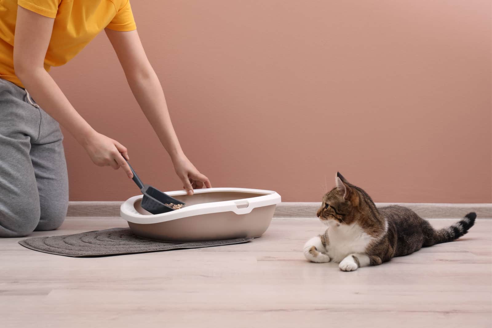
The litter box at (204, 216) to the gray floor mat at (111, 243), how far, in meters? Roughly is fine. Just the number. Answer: 0.29
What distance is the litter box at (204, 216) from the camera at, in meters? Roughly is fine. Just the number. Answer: 1.96
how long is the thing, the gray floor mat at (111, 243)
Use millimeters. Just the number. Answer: 685
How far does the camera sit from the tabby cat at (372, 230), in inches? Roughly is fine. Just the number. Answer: 69
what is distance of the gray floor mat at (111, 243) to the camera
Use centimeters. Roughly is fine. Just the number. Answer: 198
